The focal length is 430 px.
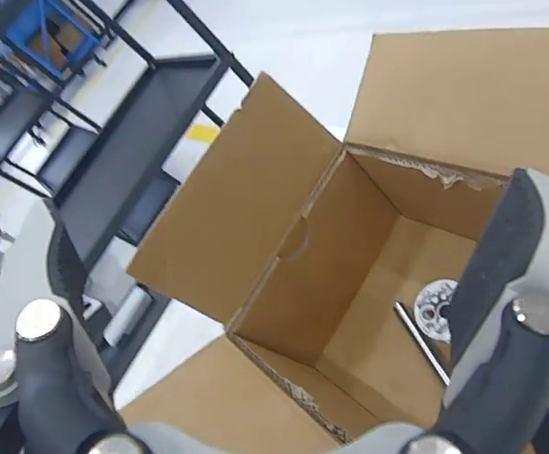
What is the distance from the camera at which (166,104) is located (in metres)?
0.886

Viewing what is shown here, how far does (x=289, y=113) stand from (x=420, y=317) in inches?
10.06

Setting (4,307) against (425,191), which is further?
(425,191)

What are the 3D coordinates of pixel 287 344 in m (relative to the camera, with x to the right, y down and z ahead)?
(0.013, 0.126, 0.495)

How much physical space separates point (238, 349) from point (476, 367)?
1.206ft

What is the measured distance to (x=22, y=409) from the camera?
2.90 inches

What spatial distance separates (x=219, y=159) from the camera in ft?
1.279

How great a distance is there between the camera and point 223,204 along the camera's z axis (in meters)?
0.407

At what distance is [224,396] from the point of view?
1.271 feet

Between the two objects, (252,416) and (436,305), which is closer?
(252,416)

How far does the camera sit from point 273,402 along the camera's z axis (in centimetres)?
37.1

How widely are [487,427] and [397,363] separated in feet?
1.469

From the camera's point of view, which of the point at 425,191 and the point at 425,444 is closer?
the point at 425,444

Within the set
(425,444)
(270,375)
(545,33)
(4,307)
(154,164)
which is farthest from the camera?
(154,164)

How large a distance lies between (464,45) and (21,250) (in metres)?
0.382

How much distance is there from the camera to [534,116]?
1.046ft

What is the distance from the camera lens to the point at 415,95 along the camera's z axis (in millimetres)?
397

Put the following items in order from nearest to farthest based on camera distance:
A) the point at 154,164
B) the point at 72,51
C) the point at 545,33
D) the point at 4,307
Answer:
1. the point at 4,307
2. the point at 545,33
3. the point at 154,164
4. the point at 72,51

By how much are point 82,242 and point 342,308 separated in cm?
51.1

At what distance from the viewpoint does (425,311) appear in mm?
476

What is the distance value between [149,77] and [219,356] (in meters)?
0.816

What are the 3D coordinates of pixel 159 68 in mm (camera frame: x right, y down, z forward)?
(-286, -376, 1026)

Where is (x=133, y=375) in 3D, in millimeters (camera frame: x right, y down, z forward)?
(-225, 235, 752)
